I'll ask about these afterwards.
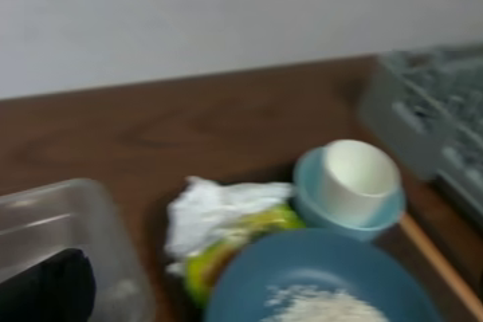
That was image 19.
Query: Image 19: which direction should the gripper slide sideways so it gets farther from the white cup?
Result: left
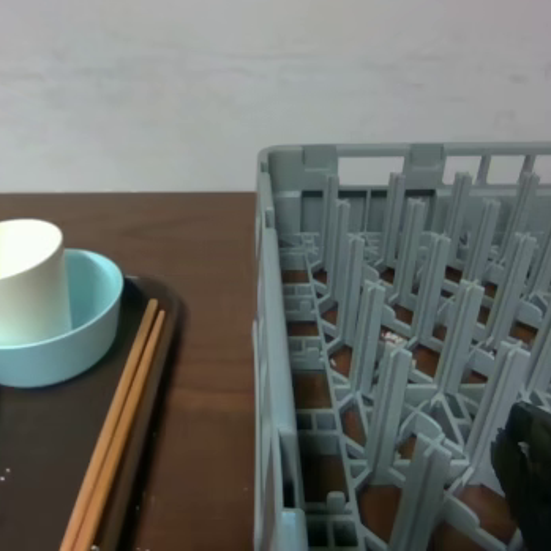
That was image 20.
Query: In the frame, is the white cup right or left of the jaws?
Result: left
